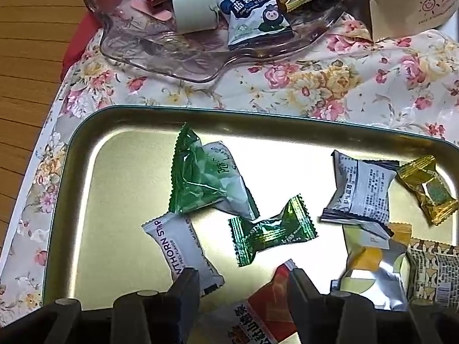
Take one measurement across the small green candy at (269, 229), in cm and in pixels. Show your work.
Real span ≈ 5.6 cm
Endpoints: (233, 243), (309, 215)
Span in pixels = √((309 - 233)² + (243 - 215)²) = 81 px
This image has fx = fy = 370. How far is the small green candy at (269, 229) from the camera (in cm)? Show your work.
Distance from the camera = focal length · real span / span in pixels = 370 · 5.6 / 81 = 25.6 cm
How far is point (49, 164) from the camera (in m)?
0.276
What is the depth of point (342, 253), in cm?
25.7
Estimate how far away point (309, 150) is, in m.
0.273
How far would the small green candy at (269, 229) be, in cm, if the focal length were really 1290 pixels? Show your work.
Distance from the camera = focal length · real span / span in pixels = 1290 · 5.6 / 81 = 89.2 cm
